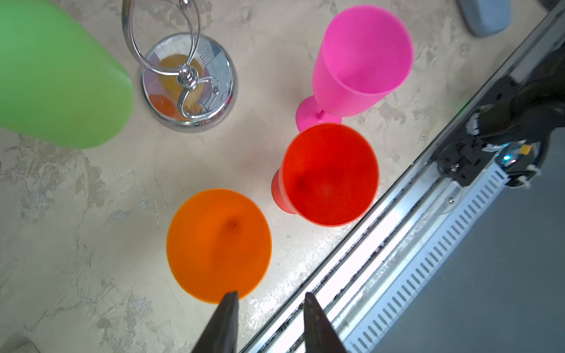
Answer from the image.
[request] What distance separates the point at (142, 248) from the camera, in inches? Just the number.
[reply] 12.6
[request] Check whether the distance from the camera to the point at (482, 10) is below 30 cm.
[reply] No.
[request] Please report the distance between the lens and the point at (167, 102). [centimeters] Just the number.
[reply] 32.9
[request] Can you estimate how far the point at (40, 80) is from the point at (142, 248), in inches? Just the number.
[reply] 10.4
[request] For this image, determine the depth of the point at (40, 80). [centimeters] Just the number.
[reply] 11.4
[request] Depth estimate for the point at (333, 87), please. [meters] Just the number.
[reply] 0.212
